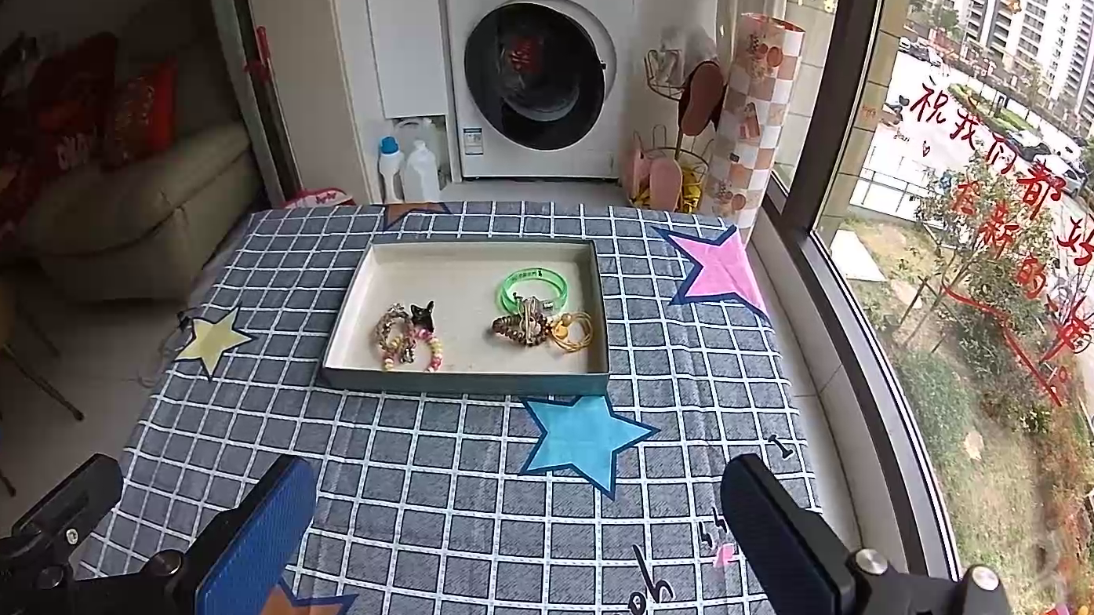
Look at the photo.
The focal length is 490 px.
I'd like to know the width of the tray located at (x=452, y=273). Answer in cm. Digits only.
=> 30.1
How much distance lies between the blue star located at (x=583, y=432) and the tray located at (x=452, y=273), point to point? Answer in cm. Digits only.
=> 26.6
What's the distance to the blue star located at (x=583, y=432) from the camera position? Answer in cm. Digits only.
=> 44.8
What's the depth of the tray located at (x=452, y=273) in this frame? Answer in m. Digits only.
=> 0.600
